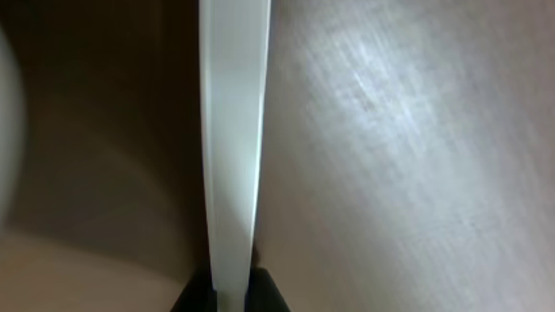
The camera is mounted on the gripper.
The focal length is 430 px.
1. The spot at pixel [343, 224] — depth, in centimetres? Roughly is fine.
9
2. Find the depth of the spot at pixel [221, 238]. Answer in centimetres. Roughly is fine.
8
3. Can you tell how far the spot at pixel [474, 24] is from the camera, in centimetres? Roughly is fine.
6
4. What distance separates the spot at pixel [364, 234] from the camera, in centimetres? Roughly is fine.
10
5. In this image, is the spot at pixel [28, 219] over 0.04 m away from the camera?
Yes.
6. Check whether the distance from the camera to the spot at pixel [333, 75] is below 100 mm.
Yes.
